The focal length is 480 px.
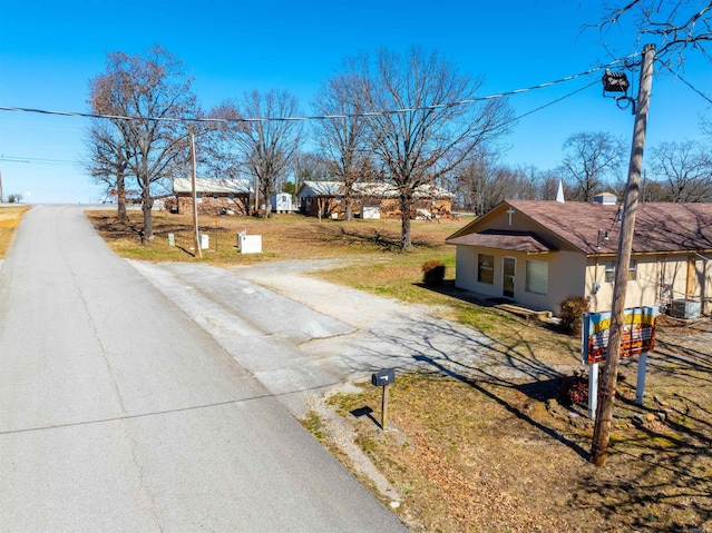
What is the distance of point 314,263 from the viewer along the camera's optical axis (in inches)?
1062

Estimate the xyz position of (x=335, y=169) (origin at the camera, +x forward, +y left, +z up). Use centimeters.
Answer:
(3481, 146, 706)

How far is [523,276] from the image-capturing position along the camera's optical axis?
17337 mm

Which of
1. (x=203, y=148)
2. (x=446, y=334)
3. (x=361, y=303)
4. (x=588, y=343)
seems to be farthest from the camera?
(x=203, y=148)

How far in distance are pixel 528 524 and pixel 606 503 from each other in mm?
1139

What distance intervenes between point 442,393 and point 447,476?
2.77 metres

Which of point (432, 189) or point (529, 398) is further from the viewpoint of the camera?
point (432, 189)

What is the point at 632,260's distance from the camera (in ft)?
52.9

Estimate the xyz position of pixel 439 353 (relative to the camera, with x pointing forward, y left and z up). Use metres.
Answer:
(11.19, -1.96, -2.03)

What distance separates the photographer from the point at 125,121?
27968mm

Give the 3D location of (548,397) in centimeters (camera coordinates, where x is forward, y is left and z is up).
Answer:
(861, -347, -237)

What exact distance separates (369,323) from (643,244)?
990cm

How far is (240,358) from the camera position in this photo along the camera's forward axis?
1030 cm

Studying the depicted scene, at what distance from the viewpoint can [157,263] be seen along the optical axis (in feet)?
79.7

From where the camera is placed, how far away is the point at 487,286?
62.5 feet

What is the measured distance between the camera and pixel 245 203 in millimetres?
56451

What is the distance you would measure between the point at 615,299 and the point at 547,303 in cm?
1040

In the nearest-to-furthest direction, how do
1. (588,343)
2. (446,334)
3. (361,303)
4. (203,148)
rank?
(588,343) < (446,334) < (361,303) < (203,148)

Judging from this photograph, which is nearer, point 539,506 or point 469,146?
point 539,506

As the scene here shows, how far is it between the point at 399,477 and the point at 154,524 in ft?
9.23

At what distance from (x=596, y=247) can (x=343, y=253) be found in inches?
768

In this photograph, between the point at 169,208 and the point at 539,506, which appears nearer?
the point at 539,506

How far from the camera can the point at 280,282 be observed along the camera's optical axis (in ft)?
66.9
